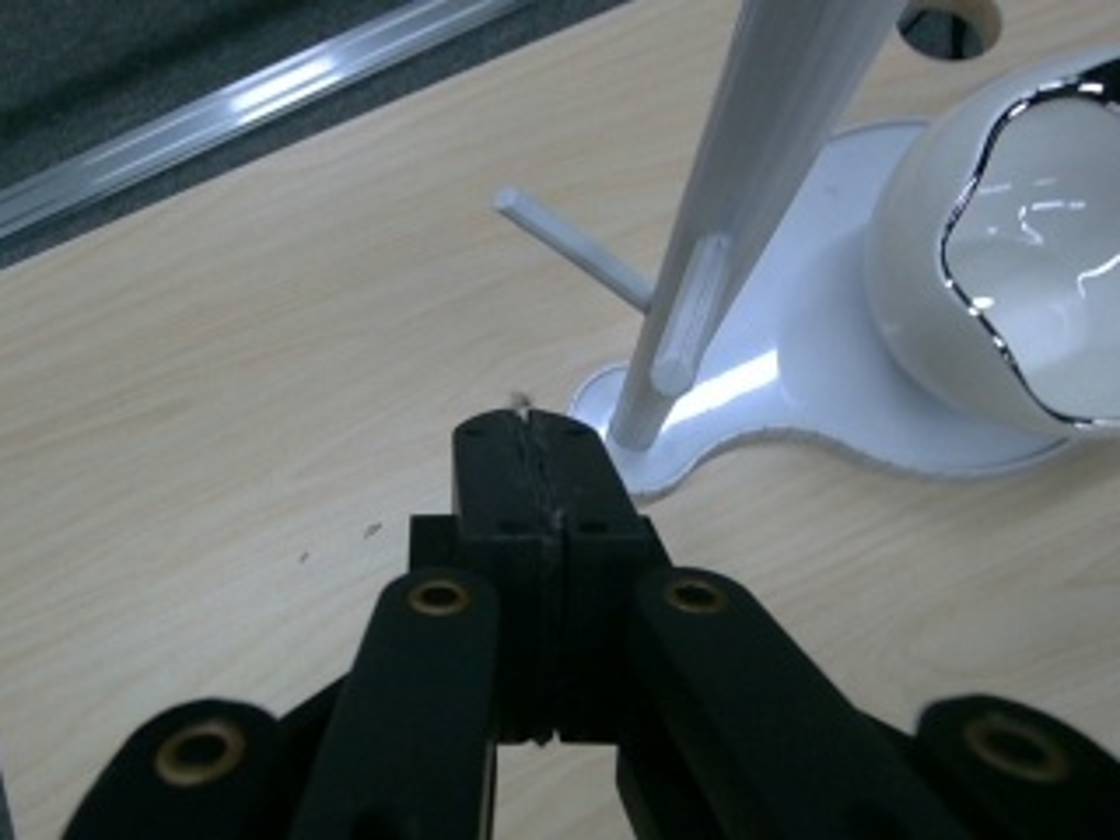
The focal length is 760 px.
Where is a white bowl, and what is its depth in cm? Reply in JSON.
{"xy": [1034, 239], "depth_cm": 31.0}
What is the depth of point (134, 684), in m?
0.33
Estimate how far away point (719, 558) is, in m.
0.32
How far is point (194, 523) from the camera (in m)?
0.35
